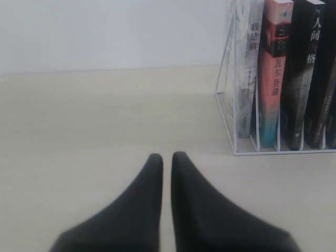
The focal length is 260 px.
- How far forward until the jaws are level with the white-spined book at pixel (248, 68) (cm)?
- Around 25.5 centimetres forward.
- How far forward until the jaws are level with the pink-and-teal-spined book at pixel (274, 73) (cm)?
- Around 22.9 centimetres forward.
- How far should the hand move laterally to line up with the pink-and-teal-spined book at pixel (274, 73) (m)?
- It comes to 0.136 metres to the right.
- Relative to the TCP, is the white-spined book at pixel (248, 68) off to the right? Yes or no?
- Yes
